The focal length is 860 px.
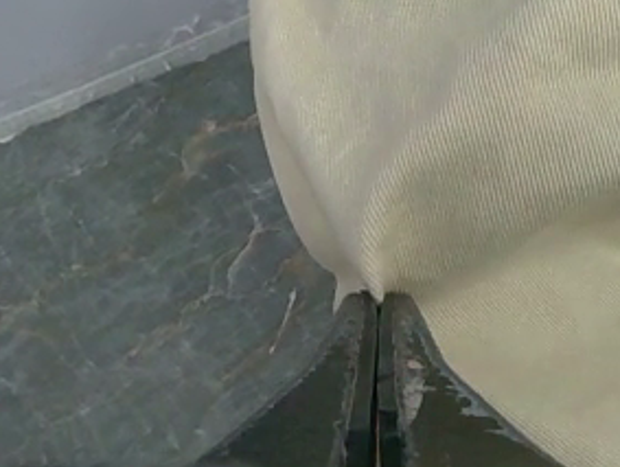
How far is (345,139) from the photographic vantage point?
0.515ft

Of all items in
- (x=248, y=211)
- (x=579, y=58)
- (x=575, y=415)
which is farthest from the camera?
(x=248, y=211)

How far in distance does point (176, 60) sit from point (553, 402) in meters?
0.362

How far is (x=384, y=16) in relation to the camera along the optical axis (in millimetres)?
157

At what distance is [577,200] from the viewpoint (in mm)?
143

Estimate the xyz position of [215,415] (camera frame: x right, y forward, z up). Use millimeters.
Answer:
(-43, 407, -84)

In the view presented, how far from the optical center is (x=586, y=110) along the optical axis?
0.454 ft

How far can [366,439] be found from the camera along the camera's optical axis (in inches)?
3.49

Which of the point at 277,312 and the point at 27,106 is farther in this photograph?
the point at 27,106

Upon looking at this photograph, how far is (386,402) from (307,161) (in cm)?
7.2

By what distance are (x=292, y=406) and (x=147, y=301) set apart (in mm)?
342

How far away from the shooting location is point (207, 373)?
41.5 cm

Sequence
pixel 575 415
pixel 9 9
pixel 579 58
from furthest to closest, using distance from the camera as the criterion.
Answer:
pixel 9 9 > pixel 575 415 > pixel 579 58

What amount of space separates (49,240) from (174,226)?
0.207 feet

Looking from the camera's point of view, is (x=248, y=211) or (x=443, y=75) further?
(x=248, y=211)

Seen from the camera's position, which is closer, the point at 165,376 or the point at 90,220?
the point at 165,376

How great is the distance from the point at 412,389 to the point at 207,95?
15.37 inches

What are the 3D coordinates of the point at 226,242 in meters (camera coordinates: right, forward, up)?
(-0.041, 0.439, -0.004)

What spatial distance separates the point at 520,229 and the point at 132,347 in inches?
12.07

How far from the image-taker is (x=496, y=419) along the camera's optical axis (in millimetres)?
91

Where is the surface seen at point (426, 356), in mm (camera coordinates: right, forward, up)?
(15, 112, -16)

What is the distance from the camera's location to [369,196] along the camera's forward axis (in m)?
0.149

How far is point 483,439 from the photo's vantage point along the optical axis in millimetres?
85
